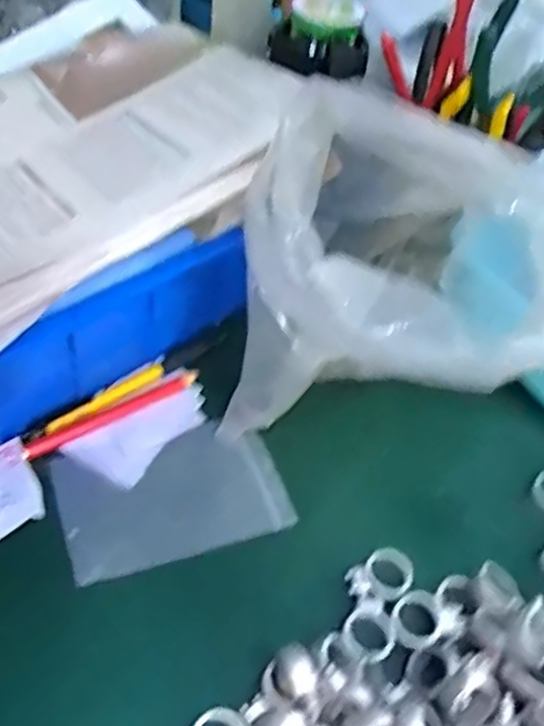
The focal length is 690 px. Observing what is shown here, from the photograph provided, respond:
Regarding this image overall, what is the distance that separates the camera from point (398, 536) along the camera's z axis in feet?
1.34

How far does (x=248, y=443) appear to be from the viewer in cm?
42.3

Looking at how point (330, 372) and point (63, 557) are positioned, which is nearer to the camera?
point (63, 557)

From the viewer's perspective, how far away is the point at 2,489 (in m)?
0.37

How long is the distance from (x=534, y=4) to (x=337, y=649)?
503mm

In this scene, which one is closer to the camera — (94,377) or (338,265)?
(338,265)

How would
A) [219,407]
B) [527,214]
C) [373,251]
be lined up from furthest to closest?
[373,251], [219,407], [527,214]

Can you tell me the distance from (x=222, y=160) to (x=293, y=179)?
2.47 inches

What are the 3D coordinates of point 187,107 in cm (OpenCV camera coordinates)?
(-5.0, -15.2, 41.2)

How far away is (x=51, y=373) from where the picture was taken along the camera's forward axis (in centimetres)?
38.3

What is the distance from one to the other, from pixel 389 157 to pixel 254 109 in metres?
0.08

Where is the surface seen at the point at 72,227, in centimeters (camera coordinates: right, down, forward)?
(-10.6, -7.1, 36.3)

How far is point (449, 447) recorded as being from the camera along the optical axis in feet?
1.49

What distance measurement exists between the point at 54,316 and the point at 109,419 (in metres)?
0.09

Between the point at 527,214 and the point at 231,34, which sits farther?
the point at 231,34

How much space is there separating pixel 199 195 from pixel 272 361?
0.355 feet

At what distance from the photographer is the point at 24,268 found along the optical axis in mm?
345

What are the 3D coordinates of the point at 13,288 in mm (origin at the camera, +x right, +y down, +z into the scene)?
(-128, -37, 339)

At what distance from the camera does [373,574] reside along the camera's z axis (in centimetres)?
36.9

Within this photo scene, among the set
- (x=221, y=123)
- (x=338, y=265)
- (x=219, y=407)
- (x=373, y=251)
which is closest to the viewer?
(x=338, y=265)

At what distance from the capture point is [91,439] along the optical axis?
41.0 centimetres

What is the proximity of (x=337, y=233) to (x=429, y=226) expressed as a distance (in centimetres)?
6.8

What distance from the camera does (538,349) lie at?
34.0 cm
